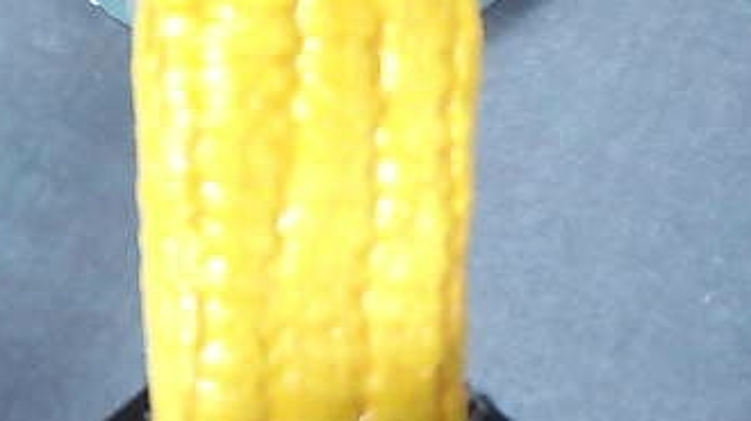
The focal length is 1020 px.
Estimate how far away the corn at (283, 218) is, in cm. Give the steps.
True size ≈ 3.2 cm
Edge pixels: (139, 218), (469, 218)
Size in the image = 469 - 139 = 330 px
Depth = focal length · true size / size in the image = 1020 · 3.2 / 330 = 9.9 cm
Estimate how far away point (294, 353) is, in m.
0.099
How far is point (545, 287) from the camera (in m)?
0.390
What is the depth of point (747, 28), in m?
0.411
